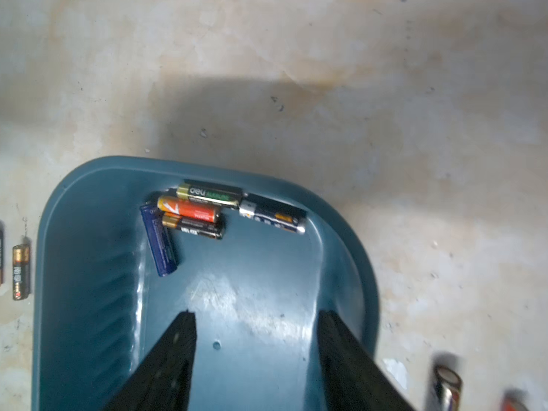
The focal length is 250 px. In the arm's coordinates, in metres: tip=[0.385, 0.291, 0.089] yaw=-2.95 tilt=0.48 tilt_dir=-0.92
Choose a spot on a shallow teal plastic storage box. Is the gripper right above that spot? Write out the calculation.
Shallow teal plastic storage box: at (256, 282)
Where the gripper would land: (277, 263)
Offset right in the picture: about -0.014 m
Offset up in the picture: about -0.014 m
Picture right, in the arm's axes = (cos(yaw), sin(yaw)) = (cos(-2.95), sin(-2.95)) = (-0.982, -0.190)
Picture up, in the arm's axes = (-sin(yaw), cos(yaw)) = (0.190, -0.982)
Move = offset right * picture right + offset up * picture up = -0.014 * (-0.982, -0.190) + (-0.014) * (0.190, -0.982) = (0.011, 0.016) m
Target = tip + move = (0.385, 0.291) + (0.011, 0.016) = (0.396, 0.307) m
Distance to move = sqrt(0.011^2 + 0.016^2) = 0.019 m
Lined up (within 0.02 m)? 0.019 < 0.02, so yes
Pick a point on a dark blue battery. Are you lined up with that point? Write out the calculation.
Dark blue battery: at (160, 245)
Where the gripper would land: (277, 263)
Offset right in the picture: about -0.079 m
Offset up in the picture: about 0.009 m
Picture right, in the arm's axes = (cos(yaw), sin(yaw)) = (cos(-2.95), sin(-2.95)) = (-0.982, -0.190)
Picture up, in the arm's axes = (-sin(yaw), cos(yaw)) = (0.190, -0.982)
Move = offset right * picture right + offset up * picture up = -0.079 * (-0.982, -0.190) + 0.009 * (0.190, -0.982) = (0.079, 0.006) m
Target = tip + move = (0.385, 0.291) + (0.079, 0.006) = (0.464, 0.297) m
Distance to move = sqrt(0.079^2 + 0.006^2) = 0.079 m
Lined up (within 0.02 m)? 0.079 >= 0.02, so no
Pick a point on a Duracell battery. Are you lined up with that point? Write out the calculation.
Duracell battery: at (22, 251)
Where the gripper would land: (277, 263)
Offset right in the picture: about -0.215 m
Offset up in the picture: about -0.006 m (as if seen from straight overhead; perspective puts the point's pixel above the landing spot)
Picture right, in the arm's axes = (cos(yaw), sin(yaw)) = (cos(-2.95), sin(-2.95)) = (-0.982, -0.190)
Picture up, in the arm's axes = (-sin(yaw), cos(yaw)) = (0.190, -0.982)
Move = offset right * picture right + offset up * picture up = -0.215 * (-0.982, -0.190) + (-0.006) * (0.190, -0.982) = (0.210, 0.047) m
Target = tip + move = (0.385, 0.291) + (0.210, 0.047) = (0.595, 0.338) m
Distance to move = sqrt(0.210^2 + 0.047^2) = 0.215 m
Lined up (within 0.02 m)? 0.215 >= 0.02, so no
